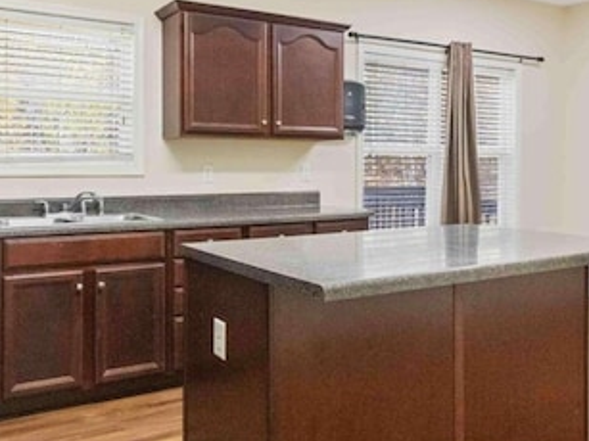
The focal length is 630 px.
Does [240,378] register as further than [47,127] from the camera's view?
No

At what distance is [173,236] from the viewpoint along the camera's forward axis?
3.37m

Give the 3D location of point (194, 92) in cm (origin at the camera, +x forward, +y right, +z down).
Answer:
(372, -60, -77)

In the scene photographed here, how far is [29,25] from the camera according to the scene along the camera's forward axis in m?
3.50

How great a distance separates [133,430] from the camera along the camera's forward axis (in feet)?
9.49

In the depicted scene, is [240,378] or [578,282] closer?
[240,378]

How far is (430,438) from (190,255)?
1008 mm

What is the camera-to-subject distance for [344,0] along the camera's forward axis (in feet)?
15.5

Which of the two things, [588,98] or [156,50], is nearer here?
[156,50]

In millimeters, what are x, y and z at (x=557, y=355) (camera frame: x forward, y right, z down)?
(2552, 1005, 518)

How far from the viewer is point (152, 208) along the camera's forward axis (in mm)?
3921

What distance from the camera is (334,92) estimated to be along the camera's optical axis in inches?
169

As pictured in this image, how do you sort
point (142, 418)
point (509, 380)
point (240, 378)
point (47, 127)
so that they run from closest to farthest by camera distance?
point (240, 378) → point (509, 380) → point (142, 418) → point (47, 127)

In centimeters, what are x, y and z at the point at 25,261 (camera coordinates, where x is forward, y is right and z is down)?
(293, -129, 20)

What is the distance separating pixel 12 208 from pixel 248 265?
215cm

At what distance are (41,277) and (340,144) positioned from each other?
8.33 ft

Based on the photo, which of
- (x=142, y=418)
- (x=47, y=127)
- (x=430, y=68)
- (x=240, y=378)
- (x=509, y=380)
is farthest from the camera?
(x=430, y=68)

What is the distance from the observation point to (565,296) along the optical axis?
2.56 m

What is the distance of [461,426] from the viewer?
225 cm

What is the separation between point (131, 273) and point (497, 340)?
5.97ft

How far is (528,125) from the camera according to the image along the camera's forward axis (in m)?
5.97

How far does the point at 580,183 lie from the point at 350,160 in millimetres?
2546

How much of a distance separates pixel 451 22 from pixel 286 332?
4284 millimetres
